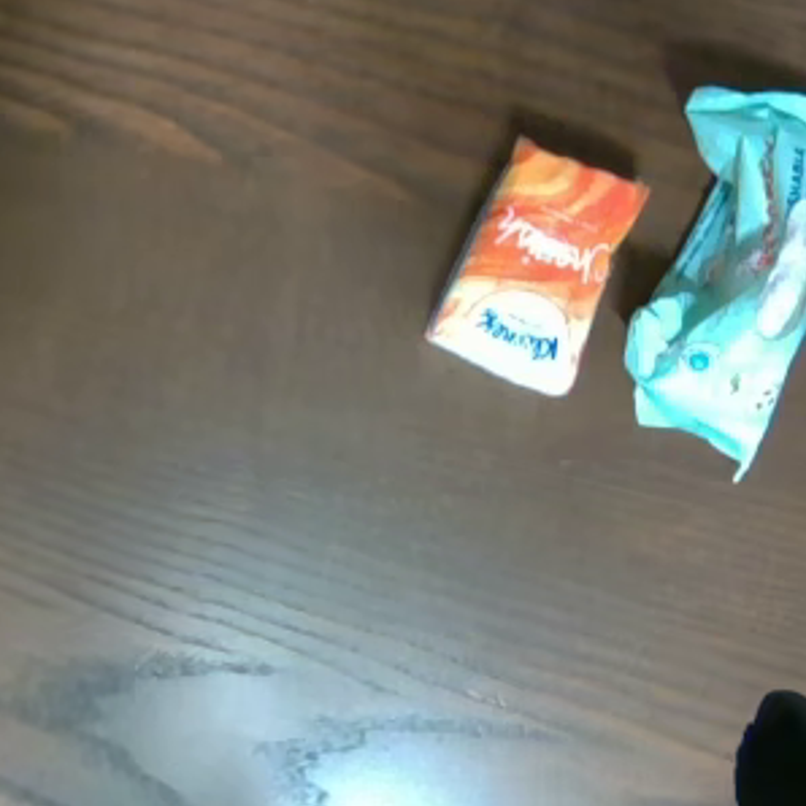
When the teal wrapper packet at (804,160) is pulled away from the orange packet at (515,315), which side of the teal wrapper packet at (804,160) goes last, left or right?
left
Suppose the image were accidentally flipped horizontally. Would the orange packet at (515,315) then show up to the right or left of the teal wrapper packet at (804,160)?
right
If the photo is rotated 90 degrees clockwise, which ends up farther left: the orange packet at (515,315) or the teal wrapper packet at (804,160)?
the orange packet
